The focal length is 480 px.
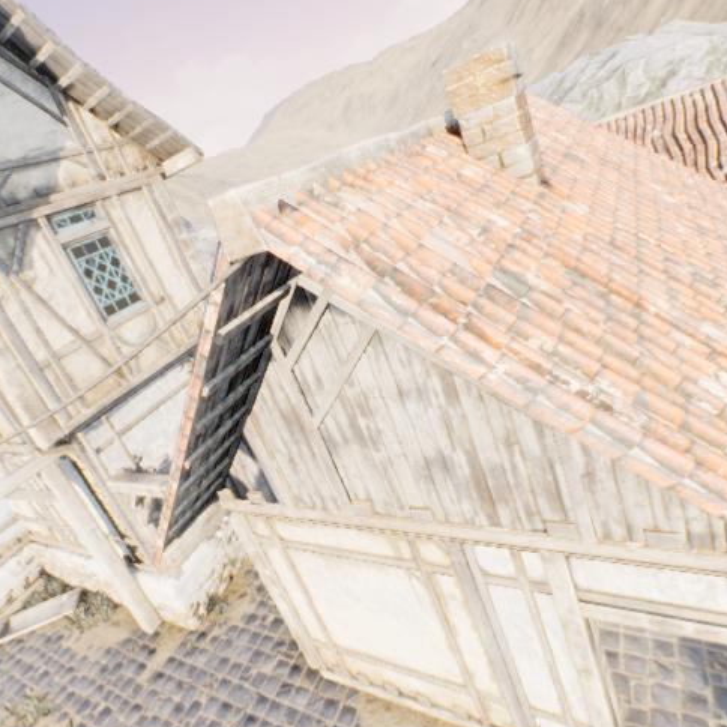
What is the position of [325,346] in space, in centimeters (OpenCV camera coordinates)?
(-30, -14, 364)

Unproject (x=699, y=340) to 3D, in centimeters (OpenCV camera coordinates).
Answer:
(204, -16, 313)

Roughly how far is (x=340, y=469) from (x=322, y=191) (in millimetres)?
2490

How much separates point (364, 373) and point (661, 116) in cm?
1190

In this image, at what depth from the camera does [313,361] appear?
3771mm

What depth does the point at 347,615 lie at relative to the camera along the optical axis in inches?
225

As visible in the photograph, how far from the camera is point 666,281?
373 centimetres

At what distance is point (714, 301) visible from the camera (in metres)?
3.82

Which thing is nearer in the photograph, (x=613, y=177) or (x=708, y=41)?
(x=613, y=177)

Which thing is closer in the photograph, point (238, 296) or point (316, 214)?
point (316, 214)

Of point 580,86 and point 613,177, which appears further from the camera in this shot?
point 580,86

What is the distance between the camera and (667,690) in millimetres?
5436

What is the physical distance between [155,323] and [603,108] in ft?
67.2

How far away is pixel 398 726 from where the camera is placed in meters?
5.89

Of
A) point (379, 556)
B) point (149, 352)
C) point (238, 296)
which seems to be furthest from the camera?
point (149, 352)

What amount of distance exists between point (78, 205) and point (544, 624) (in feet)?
26.0

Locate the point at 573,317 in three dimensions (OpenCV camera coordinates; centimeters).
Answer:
(112, -26, 269)

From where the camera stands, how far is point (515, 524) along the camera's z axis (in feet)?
12.2

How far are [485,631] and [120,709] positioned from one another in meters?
6.03

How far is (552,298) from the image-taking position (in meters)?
2.85

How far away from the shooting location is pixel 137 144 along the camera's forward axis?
26.2ft

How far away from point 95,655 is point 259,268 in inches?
348

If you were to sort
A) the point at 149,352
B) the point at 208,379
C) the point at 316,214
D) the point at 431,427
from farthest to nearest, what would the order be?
the point at 149,352
the point at 431,427
the point at 208,379
the point at 316,214
